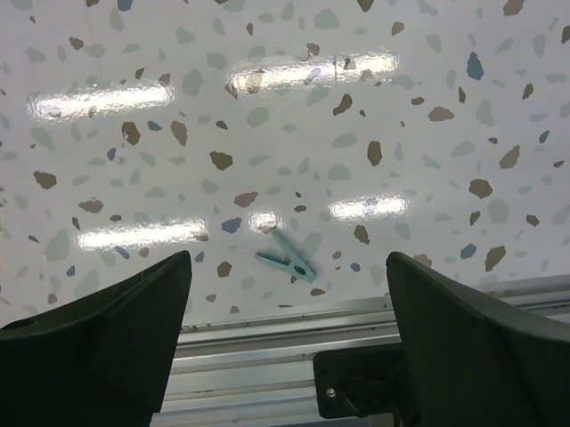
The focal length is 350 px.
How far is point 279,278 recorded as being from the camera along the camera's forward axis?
0.320 metres

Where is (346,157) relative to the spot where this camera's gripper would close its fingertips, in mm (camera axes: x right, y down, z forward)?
(47, -70, 145)

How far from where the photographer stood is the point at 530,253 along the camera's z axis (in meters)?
0.316

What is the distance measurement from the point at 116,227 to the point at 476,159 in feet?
1.043

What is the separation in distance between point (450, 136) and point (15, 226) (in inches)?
15.15

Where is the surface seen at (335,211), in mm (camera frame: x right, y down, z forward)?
(38, -7, 305)

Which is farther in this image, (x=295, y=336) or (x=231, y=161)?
(x=295, y=336)

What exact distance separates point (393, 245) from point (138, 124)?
0.241 m

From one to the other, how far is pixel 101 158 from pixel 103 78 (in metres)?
0.064

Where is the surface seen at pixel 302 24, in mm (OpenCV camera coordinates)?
(8, -151, 270)

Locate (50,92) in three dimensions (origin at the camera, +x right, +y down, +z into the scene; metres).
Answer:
(-0.196, -0.102, 0.280)

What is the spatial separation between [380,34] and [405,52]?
0.024 meters

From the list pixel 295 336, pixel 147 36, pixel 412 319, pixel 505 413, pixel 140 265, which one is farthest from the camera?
pixel 295 336

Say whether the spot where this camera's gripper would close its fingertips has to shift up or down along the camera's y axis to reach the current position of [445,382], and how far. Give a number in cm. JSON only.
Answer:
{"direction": "down", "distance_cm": 2.6}

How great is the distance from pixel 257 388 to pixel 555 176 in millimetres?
337

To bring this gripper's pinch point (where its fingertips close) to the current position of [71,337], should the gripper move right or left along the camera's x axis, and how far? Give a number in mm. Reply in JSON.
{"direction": "left", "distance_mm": 43}

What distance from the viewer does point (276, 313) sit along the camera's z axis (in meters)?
0.328

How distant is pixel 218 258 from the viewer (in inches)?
12.39

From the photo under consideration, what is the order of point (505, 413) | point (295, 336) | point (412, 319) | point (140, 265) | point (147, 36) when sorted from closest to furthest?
point (505, 413)
point (412, 319)
point (147, 36)
point (140, 265)
point (295, 336)

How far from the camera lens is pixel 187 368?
1.118 feet

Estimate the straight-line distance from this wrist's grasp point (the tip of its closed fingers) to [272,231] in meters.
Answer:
0.161

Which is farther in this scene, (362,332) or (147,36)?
(362,332)

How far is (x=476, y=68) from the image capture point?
279 mm

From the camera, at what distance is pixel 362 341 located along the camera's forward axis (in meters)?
0.335

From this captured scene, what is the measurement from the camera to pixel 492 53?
276 mm

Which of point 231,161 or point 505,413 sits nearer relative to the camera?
point 505,413

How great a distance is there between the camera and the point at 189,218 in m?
0.306
